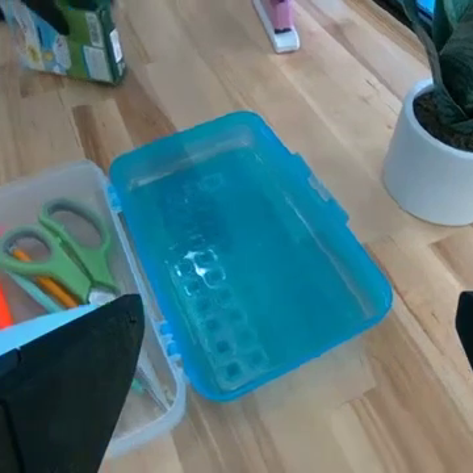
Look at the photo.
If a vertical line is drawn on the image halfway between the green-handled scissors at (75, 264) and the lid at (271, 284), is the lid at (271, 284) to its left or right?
right
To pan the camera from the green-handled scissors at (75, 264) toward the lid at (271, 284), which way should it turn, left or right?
right
